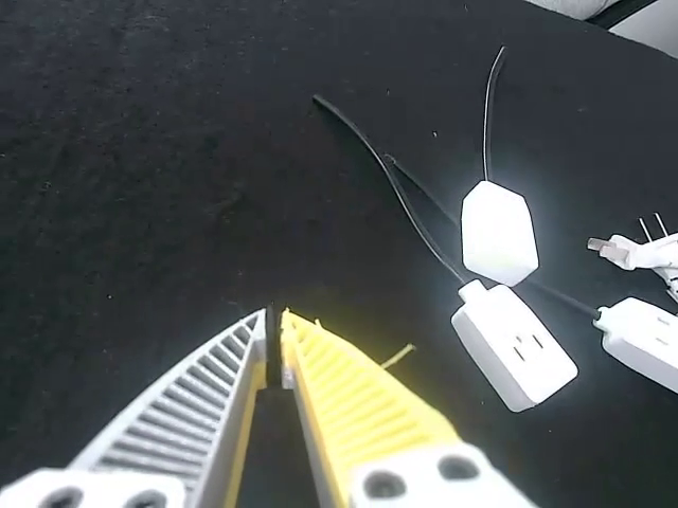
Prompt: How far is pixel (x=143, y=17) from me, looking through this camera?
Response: Approximately 25.2 cm.

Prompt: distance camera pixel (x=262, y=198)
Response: Approximately 22.0 cm.

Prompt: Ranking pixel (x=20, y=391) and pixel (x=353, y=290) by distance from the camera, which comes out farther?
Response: Pixel (x=353, y=290).

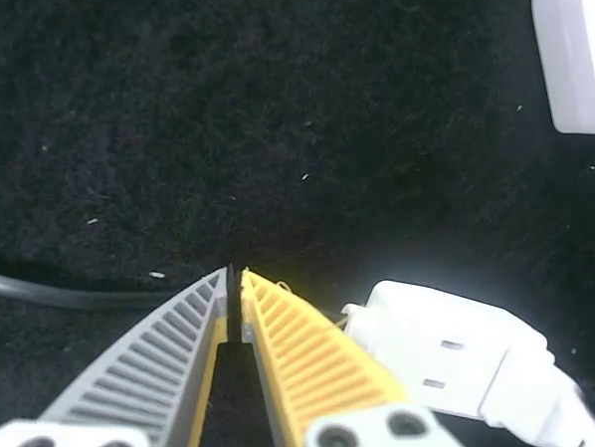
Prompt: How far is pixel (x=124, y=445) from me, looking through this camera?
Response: Approximately 6.6 cm.

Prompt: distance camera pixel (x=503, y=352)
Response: Approximately 11.8 cm.

